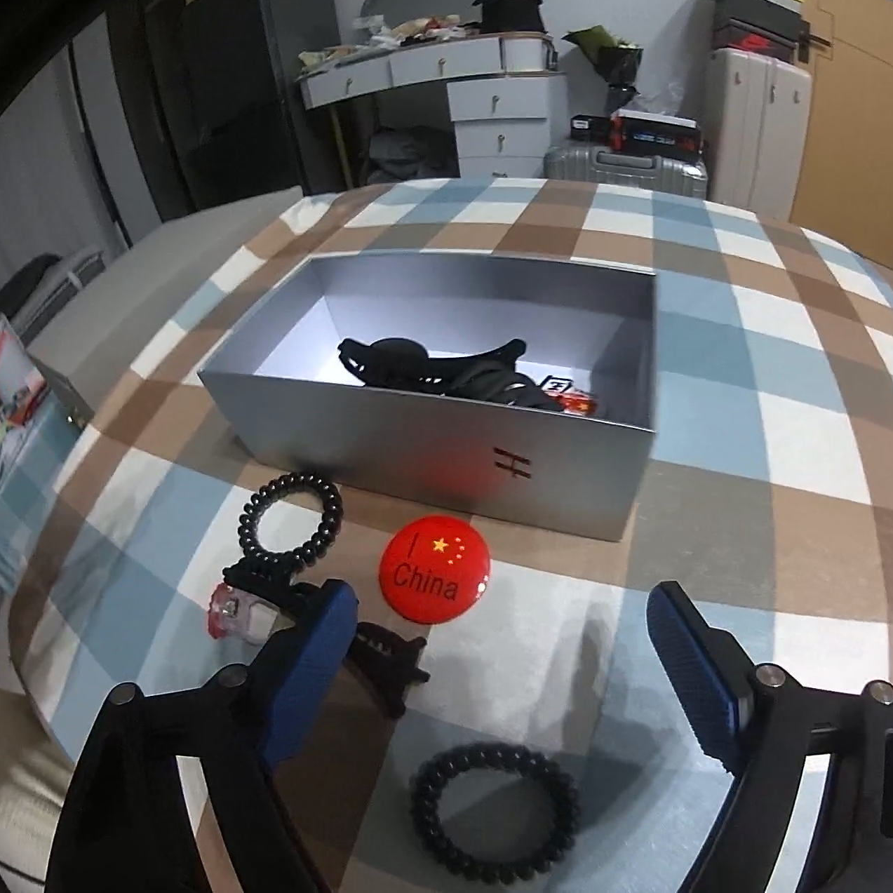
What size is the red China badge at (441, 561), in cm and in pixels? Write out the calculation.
Physical size ≈ 4.4 cm
Endpoints: (396, 612), (473, 526)
Size in the image = √((473 - 396)² + (612 - 526)²) = 115 px
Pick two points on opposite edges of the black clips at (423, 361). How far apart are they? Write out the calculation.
Physical size ≈ 7.0 cm
Endpoints: (338, 351), (522, 373)
Size in the image = √((522 - 338)² + (373 - 351)²) = 185 px
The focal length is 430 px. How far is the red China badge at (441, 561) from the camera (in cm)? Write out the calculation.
Depth = focal length × physical size / size in the image = 430 × 4.4 / 115 = 16.5 cm
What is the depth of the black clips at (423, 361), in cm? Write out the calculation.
Depth = focal length × physical size / size in the image = 430 × 7.0 / 185 = 16.3 cm
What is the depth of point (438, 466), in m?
0.154
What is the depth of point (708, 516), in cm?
16.6
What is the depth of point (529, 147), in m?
1.159
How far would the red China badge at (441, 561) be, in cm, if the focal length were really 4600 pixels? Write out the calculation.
Depth = focal length × physical size / size in the image = 4600 × 4.4 / 115 = 176.0 cm
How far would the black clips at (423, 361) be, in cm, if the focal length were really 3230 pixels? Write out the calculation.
Depth = focal length × physical size / size in the image = 3230 × 7.0 / 185 = 122.2 cm
